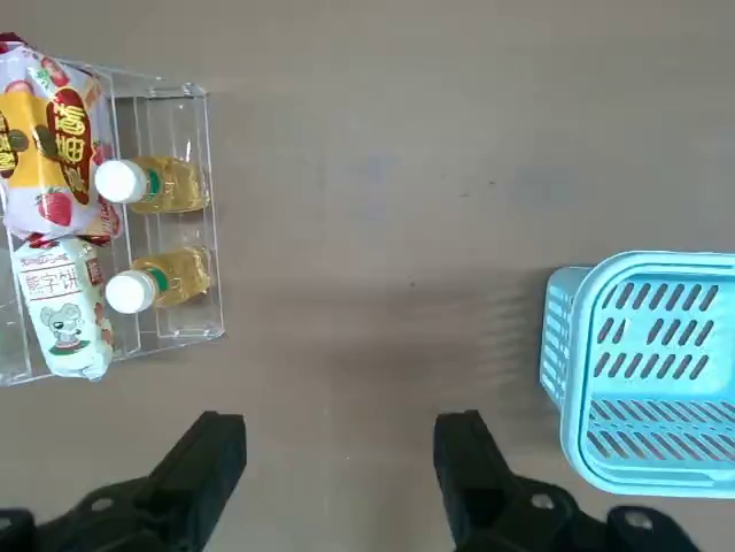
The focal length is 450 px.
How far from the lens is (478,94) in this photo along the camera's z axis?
21.34 inches

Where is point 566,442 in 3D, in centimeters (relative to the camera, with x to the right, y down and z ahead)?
(18.9, 15.6, 42.6)

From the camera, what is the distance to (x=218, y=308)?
0.59 meters

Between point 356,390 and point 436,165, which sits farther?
point 356,390

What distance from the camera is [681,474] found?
430 millimetres

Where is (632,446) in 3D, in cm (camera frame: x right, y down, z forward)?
(28.1, 17.9, 47.4)

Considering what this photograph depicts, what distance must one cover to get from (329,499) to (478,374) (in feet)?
0.91

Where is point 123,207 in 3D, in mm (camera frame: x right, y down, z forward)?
(-280, -83, 499)

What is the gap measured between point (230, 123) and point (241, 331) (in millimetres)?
267

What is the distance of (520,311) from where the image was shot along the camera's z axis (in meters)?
0.58

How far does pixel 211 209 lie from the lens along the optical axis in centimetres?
56.8

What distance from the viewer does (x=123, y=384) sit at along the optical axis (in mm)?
605

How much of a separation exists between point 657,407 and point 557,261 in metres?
0.22

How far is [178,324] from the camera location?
1.934ft

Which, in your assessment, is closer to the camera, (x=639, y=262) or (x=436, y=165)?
(x=639, y=262)

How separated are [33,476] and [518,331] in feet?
2.32

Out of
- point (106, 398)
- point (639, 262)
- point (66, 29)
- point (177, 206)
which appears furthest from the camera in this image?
point (106, 398)

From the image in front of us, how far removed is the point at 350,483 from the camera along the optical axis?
24.49 inches

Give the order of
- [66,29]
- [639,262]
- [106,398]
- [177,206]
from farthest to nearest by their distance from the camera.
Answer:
[106,398] → [66,29] → [177,206] → [639,262]

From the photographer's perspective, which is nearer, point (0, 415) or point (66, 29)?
point (66, 29)

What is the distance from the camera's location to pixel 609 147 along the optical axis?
0.55 meters

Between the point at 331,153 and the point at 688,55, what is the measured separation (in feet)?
1.47

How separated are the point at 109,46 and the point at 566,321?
24.62 inches
